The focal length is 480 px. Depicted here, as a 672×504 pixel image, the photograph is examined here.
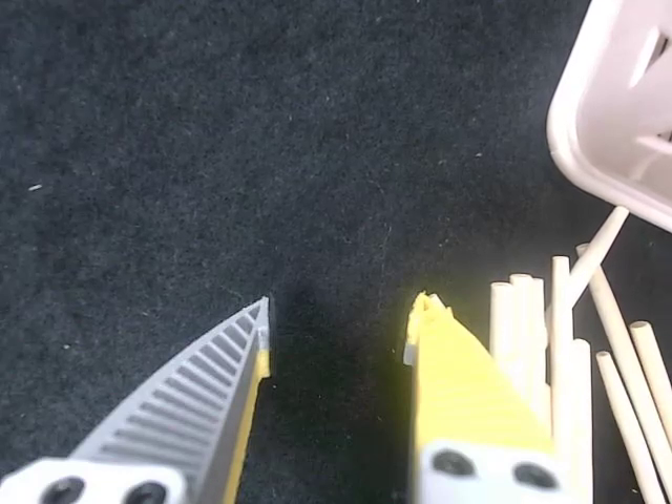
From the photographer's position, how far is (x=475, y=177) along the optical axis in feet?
0.452

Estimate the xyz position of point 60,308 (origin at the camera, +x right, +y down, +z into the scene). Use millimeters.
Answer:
(-70, 17, 127)

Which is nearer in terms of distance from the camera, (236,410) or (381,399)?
(236,410)

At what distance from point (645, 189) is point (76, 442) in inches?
6.62

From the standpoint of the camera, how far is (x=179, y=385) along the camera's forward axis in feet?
0.315

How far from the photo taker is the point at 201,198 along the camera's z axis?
12.9cm

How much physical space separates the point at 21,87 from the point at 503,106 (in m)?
0.130

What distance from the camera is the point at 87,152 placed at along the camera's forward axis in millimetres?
126

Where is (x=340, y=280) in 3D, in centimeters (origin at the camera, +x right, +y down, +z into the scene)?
(0.5, 1.0, 13.5)

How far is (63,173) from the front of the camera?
0.125 metres

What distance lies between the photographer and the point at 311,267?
0.439 feet

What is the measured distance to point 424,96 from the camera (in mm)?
135

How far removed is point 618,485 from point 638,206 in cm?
8.7

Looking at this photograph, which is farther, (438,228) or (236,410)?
(438,228)

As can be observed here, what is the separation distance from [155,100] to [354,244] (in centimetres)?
6.6

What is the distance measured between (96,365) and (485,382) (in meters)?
0.099

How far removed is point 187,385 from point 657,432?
0.447ft

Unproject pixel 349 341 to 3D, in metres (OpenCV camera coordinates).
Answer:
(0.007, 0.027, 0.136)

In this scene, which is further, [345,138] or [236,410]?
[345,138]

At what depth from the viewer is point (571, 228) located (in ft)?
0.466

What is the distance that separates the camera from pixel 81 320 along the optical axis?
0.128 meters
